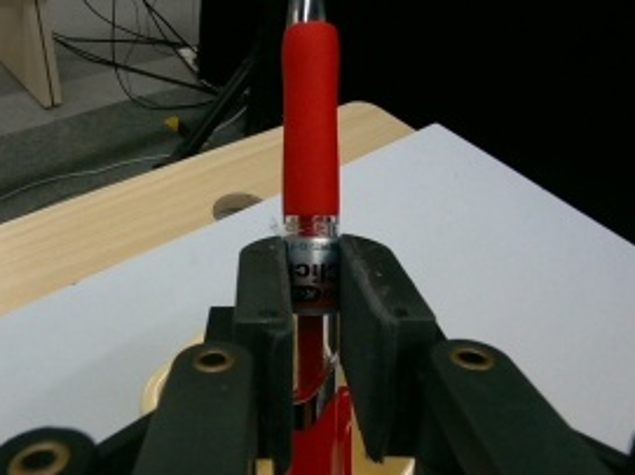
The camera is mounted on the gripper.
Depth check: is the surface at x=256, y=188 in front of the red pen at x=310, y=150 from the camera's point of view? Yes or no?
no
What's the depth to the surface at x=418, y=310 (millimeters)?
It's about 73 mm away.
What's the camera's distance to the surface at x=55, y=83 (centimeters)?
Looks like 157.2 cm.
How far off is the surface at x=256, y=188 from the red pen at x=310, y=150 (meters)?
Roughly 0.372 m.
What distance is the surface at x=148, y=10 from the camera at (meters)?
It's roughly 2.186 m from the lens.
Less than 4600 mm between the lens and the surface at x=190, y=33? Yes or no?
yes
